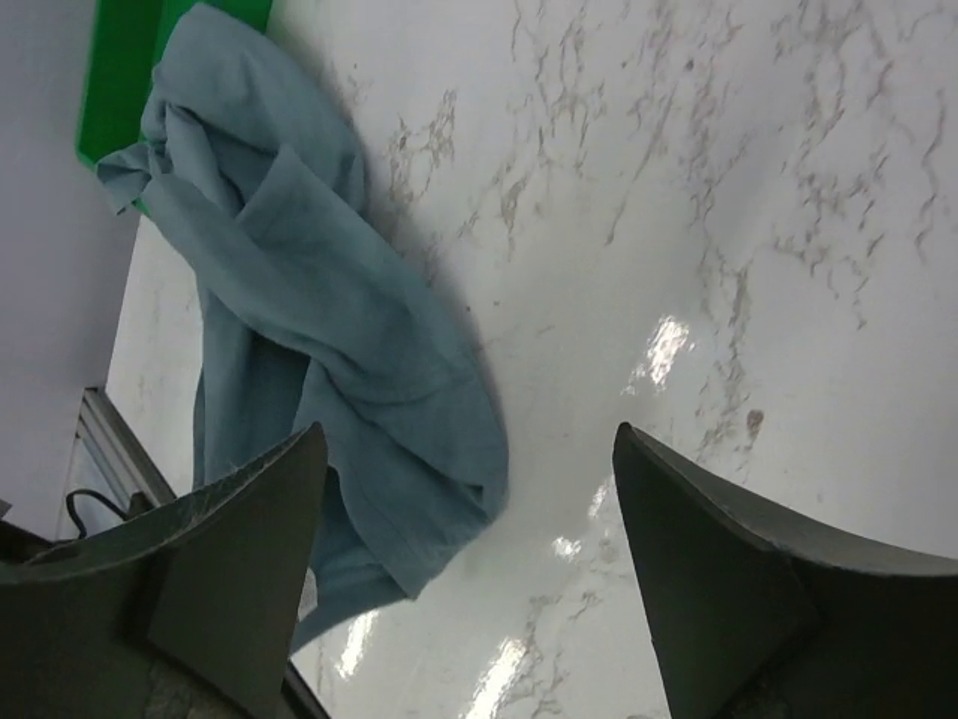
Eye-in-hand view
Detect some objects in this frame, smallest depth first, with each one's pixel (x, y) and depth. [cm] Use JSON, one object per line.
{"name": "blue-gray cloth", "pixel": [243, 165], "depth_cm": 45.1}
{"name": "green box", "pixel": [129, 36], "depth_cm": 57.2}

